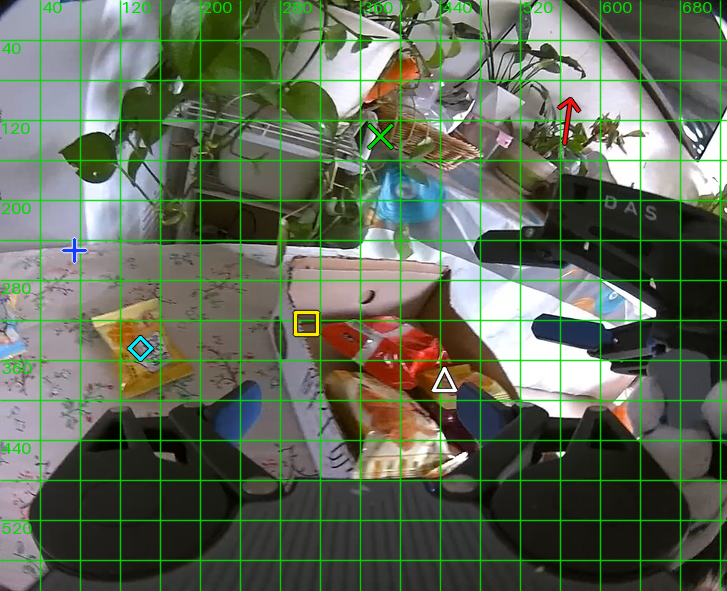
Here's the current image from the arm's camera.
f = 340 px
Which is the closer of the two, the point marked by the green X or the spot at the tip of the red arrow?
point marked by the green X
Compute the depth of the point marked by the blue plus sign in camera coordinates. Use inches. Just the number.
11.2
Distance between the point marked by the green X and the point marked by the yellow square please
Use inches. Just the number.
11.8
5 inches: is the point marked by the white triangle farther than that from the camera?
yes
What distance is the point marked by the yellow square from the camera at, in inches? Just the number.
12.8
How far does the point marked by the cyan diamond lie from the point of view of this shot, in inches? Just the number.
9.3
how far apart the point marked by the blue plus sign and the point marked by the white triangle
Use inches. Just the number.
16.6
